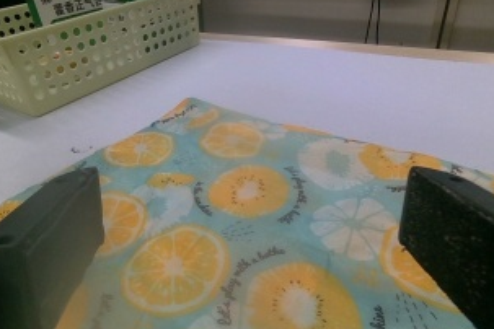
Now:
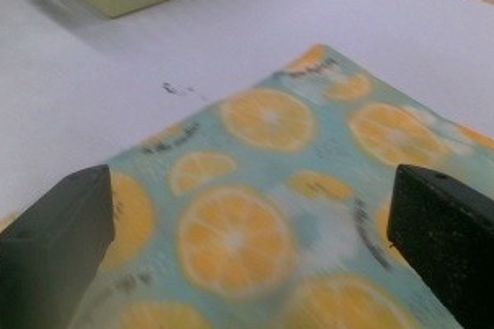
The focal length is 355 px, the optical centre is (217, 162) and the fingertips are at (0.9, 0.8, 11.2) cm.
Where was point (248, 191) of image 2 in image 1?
[118, 193]
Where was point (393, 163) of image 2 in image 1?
[229, 156]
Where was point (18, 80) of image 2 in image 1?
out of view
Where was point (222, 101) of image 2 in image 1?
[107, 146]
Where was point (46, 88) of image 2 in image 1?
out of view
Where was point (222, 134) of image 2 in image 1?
[103, 164]
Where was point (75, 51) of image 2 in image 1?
[6, 142]
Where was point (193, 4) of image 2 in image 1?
[102, 95]
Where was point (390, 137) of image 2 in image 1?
[228, 141]
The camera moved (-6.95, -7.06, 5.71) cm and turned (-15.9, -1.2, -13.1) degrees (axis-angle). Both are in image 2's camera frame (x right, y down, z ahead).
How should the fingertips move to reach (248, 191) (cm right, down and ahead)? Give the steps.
Same point in image 1: (118, 193)
Lens distortion: small
Corrected for the turn = (118, 193) rotated by (15.9, 1.2, 13.1) degrees = (131, 71)
Parallax in y = 71 - 191 = -120 px
Pixels from centre = 71 - 162 = -91 px
Depth = (focal length · move down - pixels from centre · move ahead) / parallax = (355 · (-7.06) - (-91) · 5.71) / (-120) = (-2506.3 - (-519.61)) / (-120) = -1986.69 / (-120) = 16.6 cm
Right of the camera = (x - centre x) · depth / focal length = (248 - 217) · 16.6 / 355 = 1.4 cm
Down from the camera = (y - centre y) · depth / focal length = (191 - 162) · 16.6 / 355 = 1.4 cm
From the fingertips = (right, down, depth) - fingertips = (1.4, 1.4, 16.6) - (0.9, 0.8, 11.2) = (0.5, 0.6, 5.4) cm
If I closed now, would that point be between the fingertips? no
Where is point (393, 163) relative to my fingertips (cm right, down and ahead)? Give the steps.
Same point in image 1: (229, 156)
Lens distortion: small
Corrected for the turn = (229, 156) rotated by (15.9, 1.2, 13.1) degrees = (250, 59)
Parallax in x = 250 - 393 = -143 px
Pixels from centre = 250 - 217 = 33 px
Depth = (focal length · move right - pixels from centre · move ahead) / parallax = (355 · (-6.95) - 33 · 5.71) / (-143) = (-2467.25 - 188.43) / (-143) = -2655.68 / (-143) = 18.6 cm
Right of the camera = (x - centre x) · depth / focal length = (393 - 217) · 18.6 / 355 = 9.2 cm
Down from the camera = (y - centre y) · depth / focal length = (163 - 162) · 18.6 / 355 = 0.1 cm
From the fingertips = (right, down, depth) - fingertips = (9.2, 0.1, 18.6) - (0.9, 0.8, 11.2) = (8.3, -0.7, 7.4) cm
If I closed now, would that point be between the fingertips? no
